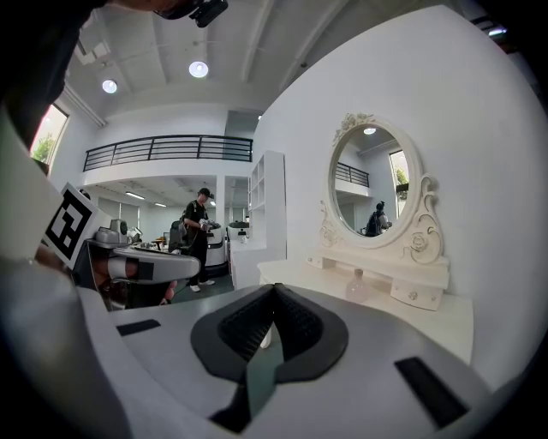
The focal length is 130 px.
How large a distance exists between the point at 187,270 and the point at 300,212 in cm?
110.6

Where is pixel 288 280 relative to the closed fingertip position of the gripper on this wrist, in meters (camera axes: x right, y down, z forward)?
(0.070, 0.223, 0.450)

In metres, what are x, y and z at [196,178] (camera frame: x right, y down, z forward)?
(-2.161, -1.138, 3.162)

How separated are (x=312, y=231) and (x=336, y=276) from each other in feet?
1.501

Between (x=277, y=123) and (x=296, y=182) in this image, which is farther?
(x=277, y=123)

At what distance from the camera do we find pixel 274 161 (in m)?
1.442

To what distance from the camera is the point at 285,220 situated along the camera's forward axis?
1464mm

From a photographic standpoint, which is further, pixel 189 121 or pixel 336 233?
pixel 189 121

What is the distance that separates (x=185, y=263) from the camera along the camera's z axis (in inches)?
4.90

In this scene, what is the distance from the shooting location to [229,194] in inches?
162.20

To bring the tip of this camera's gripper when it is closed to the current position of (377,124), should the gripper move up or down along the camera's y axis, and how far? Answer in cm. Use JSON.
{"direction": "up", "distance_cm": 47.9}

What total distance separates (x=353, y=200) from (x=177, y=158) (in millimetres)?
3957

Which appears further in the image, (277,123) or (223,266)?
(223,266)

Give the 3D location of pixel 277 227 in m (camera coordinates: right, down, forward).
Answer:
(0.031, 0.083, 1.430)

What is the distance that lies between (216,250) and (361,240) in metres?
2.493

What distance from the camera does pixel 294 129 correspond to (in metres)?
1.223

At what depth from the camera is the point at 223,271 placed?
2.402 metres

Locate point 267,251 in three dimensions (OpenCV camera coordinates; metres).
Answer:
(-0.082, 0.342, 1.381)

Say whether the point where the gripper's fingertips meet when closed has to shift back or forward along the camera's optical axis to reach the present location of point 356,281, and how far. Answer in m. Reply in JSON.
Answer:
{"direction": "forward", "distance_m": 0.254}

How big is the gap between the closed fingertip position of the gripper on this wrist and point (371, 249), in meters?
0.605

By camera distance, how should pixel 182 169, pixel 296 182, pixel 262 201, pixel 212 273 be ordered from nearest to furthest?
pixel 296 182 → pixel 262 201 → pixel 212 273 → pixel 182 169

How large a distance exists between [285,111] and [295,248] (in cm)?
172.7

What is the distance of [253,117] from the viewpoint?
374.2 centimetres

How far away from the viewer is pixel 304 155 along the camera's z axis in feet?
3.507

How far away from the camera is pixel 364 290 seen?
1.121 ft

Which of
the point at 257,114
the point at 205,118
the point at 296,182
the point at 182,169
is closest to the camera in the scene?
the point at 296,182

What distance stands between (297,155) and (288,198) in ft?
1.517
